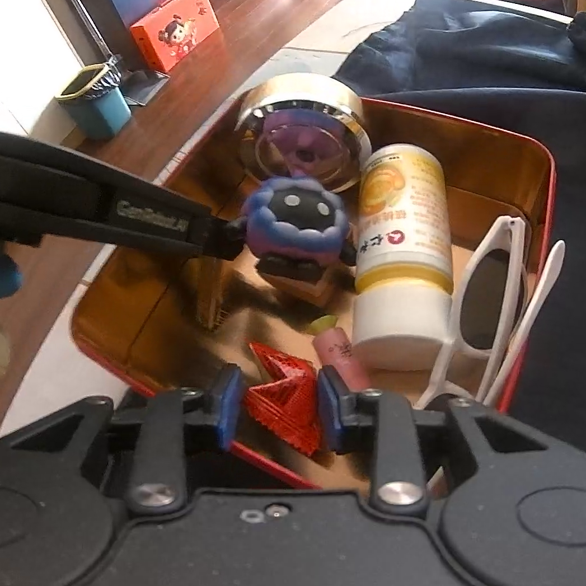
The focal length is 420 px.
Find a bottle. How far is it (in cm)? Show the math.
Pixel: (404, 260)
Edge pixels: (357, 255), (451, 260)
Span in pixels = sqrt((451 - 357)^2 + (260 - 255)^2) = 94 px
Actual span: about 4.1 cm
Distance = focal length * actual span / span in pixels = 420 * 4.1 / 94 = 18.3 cm
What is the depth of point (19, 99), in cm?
137.4
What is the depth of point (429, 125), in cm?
20.0
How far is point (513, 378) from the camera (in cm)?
12.3
